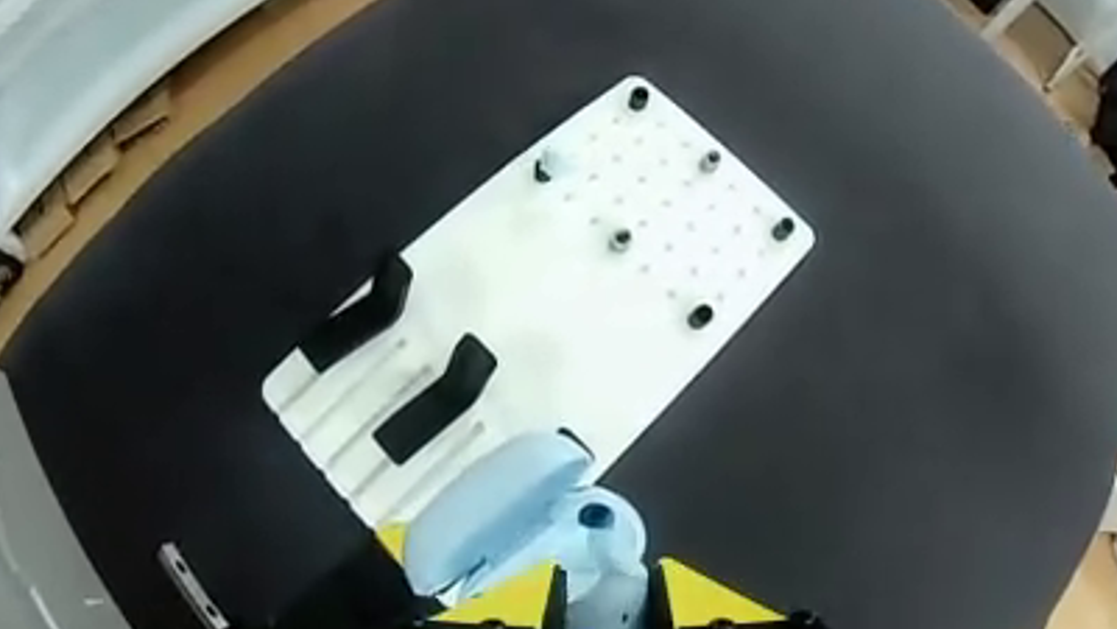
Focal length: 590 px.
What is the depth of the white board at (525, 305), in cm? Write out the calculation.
True size ≈ 15.8 cm
Opposite edges: (445, 217), (640, 432)
Size in pixels = √((640 − 445)² + (432 − 217)²) = 290 px
Depth = focal length × true size / size in pixels = 590 × 15.8 / 290 = 32.1 cm
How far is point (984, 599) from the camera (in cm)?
32.0
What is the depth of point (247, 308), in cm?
28.2
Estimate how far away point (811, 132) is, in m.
0.375
